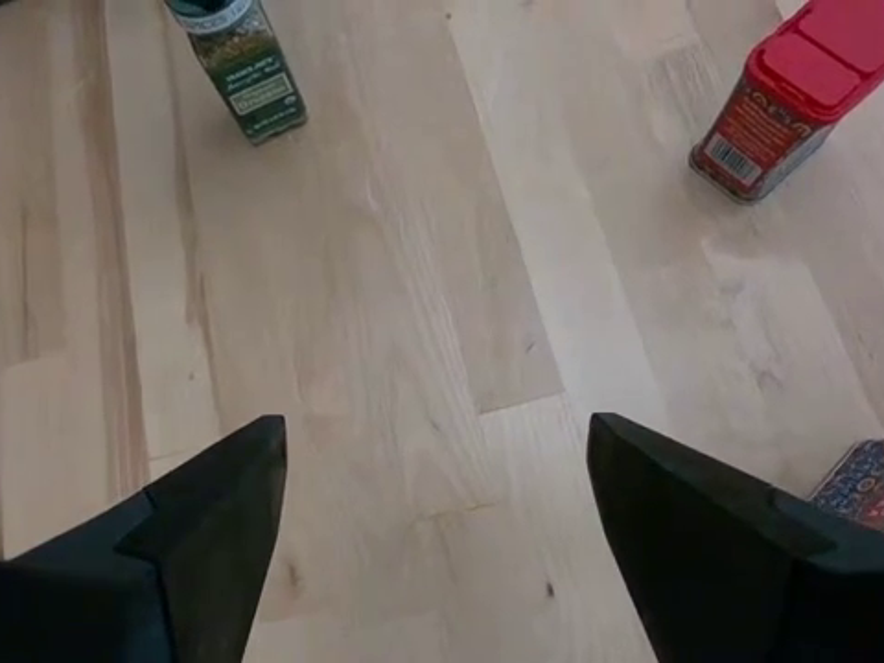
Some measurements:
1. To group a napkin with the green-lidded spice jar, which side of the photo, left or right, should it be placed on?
left
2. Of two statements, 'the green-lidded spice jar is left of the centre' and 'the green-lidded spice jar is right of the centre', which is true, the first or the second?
the first
